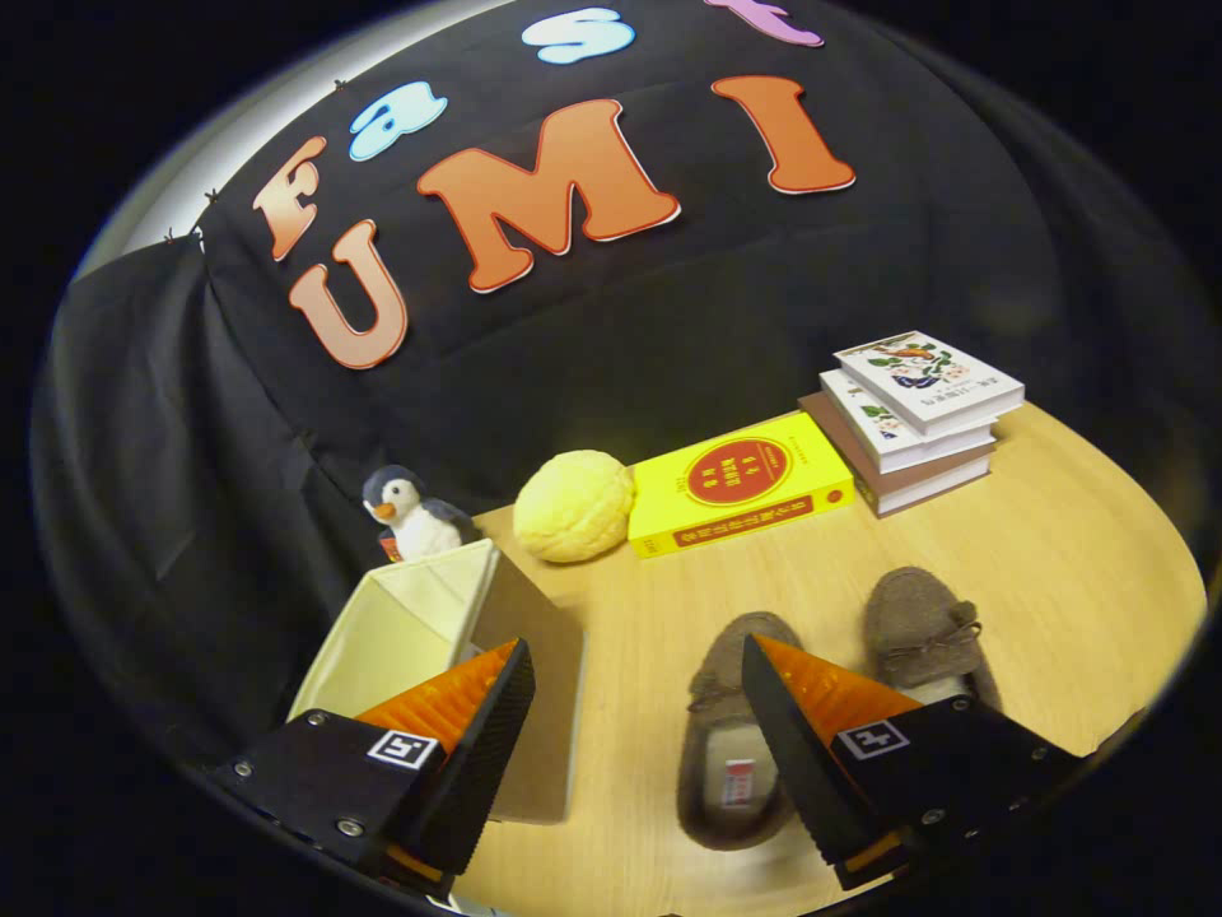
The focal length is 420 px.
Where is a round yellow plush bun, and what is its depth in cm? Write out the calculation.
Location: (569, 517)
Edges: (514, 506), (632, 506)
Size in the image = 632 - 514 = 118 px
Actual size ≈ 13.6 cm
Depth = focal length · actual size / size in the image = 420 · 13.6 / 118 = 48.4 cm
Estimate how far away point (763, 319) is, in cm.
59.2
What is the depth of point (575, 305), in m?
0.60
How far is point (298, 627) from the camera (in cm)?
74.7
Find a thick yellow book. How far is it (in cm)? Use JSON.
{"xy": [756, 479], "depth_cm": 45.9}
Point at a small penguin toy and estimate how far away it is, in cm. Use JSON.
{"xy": [428, 524], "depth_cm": 56.0}
